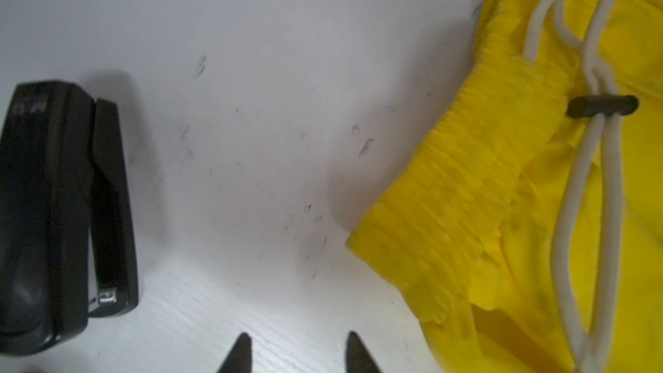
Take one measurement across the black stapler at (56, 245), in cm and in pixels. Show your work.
Physical size ~ 9.7 cm
Opposite edges: (48, 80), (61, 341)
Size in the image = sqrt((61 - 48)**2 + (341 - 80)**2) = 261 px
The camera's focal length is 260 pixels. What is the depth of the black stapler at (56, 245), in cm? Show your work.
Distance = focal length * physical size / size in the image = 260 * 9.7 / 261 = 9.7 cm
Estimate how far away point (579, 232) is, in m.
0.125
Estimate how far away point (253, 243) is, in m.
0.140
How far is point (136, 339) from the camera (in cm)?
13.9
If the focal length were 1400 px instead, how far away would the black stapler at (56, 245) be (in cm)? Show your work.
Distance = focal length * physical size / size in the image = 1400 * 9.7 / 261 = 52.0 cm
